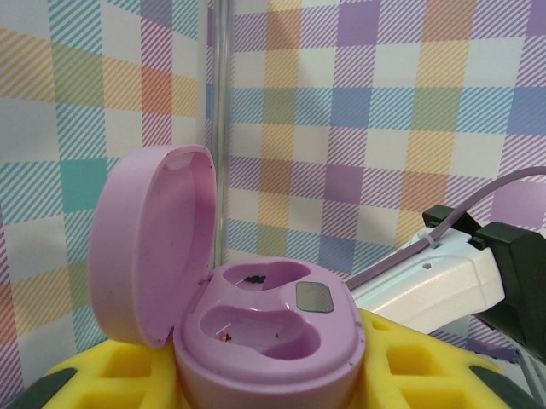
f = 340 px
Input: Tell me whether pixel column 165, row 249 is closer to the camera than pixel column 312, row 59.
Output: Yes
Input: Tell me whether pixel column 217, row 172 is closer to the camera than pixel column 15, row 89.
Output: No
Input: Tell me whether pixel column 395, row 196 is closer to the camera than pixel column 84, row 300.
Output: No
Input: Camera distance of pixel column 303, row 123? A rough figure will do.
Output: 82 centimeters
